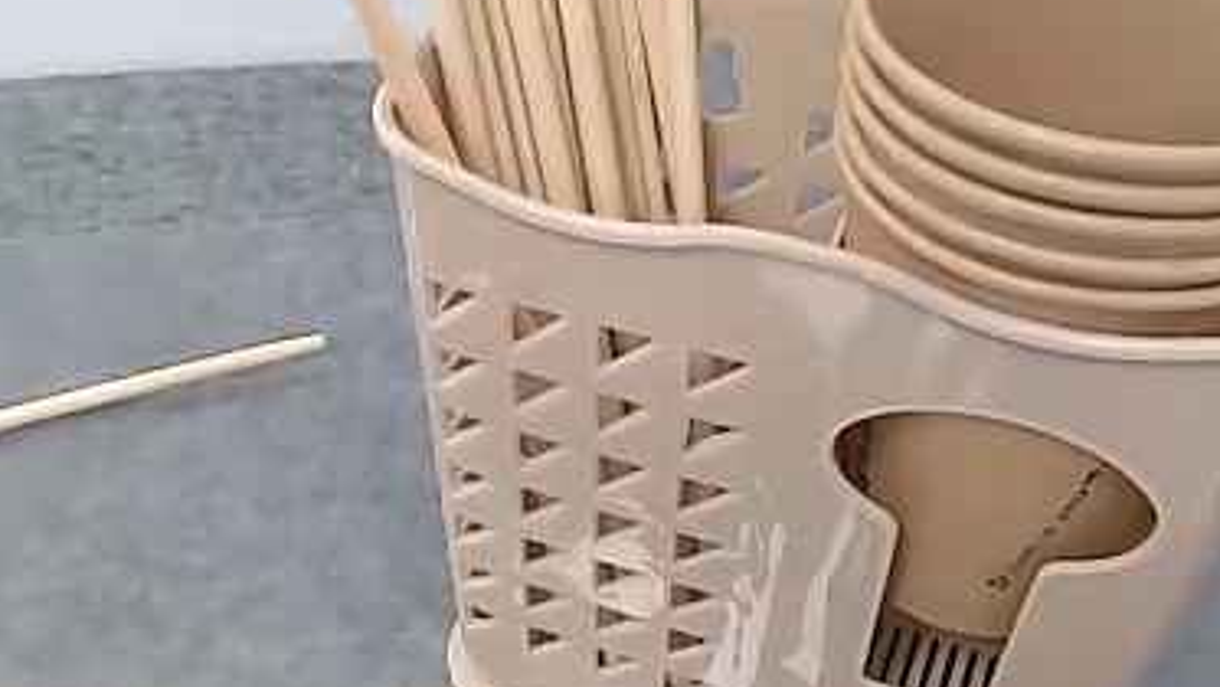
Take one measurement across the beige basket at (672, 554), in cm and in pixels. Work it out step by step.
Real span: about 13.6 cm
Edge pixels: (408, 244), (1204, 570)
Apparent span = sqrt((1204 - 408)^2 + (570 - 244)^2) = 860 px
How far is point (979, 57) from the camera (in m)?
0.23
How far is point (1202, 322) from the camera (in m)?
0.20
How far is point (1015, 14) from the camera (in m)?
0.23
